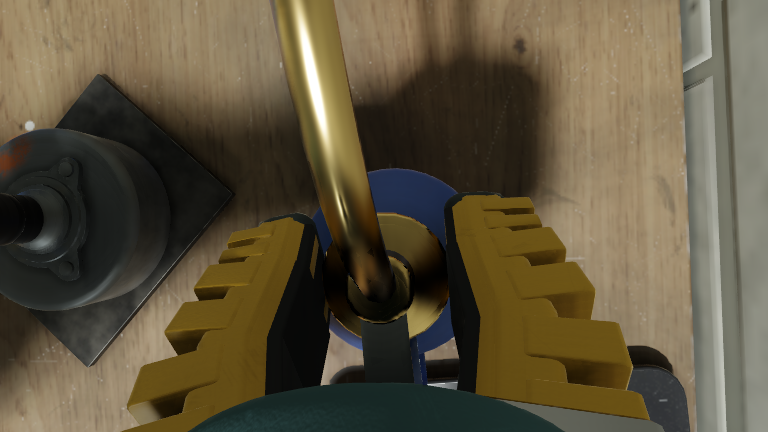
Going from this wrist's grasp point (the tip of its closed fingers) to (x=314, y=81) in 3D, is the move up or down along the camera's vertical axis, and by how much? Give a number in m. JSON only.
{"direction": "up", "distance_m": 0.033}

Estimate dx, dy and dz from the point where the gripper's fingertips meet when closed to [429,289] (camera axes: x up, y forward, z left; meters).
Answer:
(-0.006, -0.004, -0.013)

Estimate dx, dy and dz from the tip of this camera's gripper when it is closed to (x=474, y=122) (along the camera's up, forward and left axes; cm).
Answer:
(7.7, 13.7, -5.9)

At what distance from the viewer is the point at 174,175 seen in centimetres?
26.5

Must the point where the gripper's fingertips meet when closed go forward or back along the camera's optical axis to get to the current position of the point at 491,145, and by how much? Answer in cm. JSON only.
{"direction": "forward", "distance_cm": 13.6}

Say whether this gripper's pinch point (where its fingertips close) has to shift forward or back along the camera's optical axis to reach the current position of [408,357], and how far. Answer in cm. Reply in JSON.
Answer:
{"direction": "back", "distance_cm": 2.1}

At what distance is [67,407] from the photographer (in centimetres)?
27.7

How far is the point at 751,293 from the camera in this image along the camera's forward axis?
0.20m

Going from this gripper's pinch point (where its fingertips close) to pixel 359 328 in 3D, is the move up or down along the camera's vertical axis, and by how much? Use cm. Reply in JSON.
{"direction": "down", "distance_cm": 1.8}

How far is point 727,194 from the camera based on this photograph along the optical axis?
220 millimetres

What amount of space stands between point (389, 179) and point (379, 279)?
0.07 metres

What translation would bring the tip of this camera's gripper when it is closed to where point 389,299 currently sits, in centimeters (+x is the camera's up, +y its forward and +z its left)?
(-0.6, -2.1, -0.1)

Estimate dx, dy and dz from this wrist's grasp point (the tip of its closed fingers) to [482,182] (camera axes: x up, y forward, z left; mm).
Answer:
(37, 136, -65)

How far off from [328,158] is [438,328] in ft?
0.34

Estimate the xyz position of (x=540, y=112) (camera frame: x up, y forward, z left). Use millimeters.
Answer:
(67, 251, -101)

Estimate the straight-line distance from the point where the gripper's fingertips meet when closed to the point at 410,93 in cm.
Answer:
17.2

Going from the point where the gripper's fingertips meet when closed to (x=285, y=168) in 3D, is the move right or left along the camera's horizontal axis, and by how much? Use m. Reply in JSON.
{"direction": "left", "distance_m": 0.067}

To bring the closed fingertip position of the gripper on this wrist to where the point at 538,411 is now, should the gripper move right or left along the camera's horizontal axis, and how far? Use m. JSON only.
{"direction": "right", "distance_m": 0.022}

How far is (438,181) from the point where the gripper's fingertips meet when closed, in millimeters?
52
